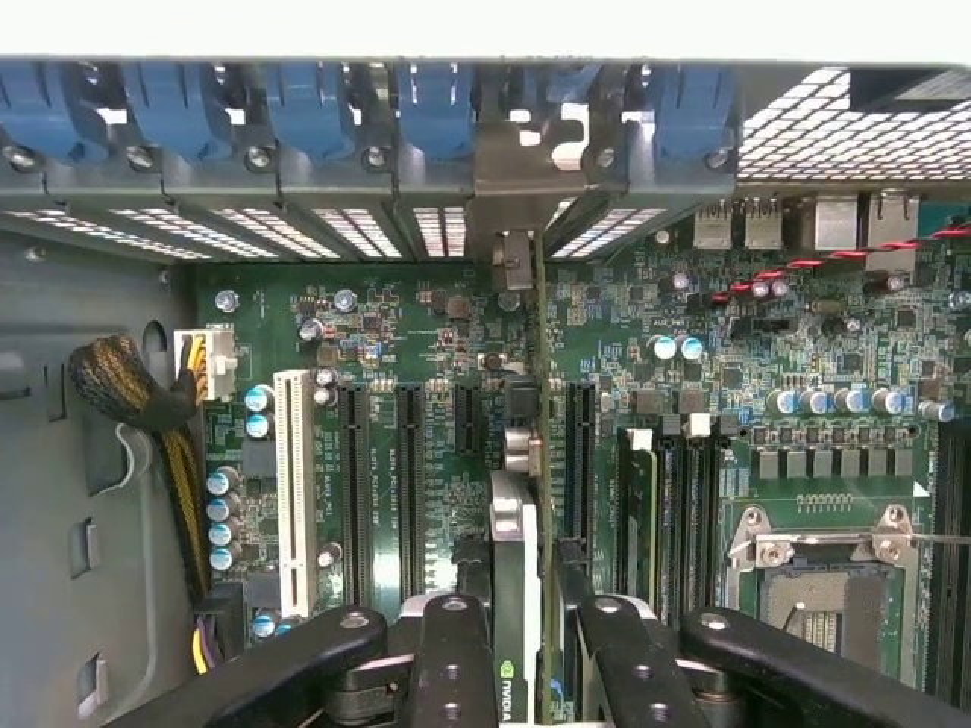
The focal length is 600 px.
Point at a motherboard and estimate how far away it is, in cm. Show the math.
Pixel: (744, 440)
Edges: (205, 418), (934, 463)
Apparent span = √((934 − 205)² + (463 − 418)²) = 730 px
True span ≈ 27.5 cm
Distance = focal length × true span / apparent span = 600 × 27.5 / 730 = 22.6 cm
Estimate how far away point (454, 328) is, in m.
0.217
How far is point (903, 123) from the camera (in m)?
0.132
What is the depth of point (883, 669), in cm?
23.1
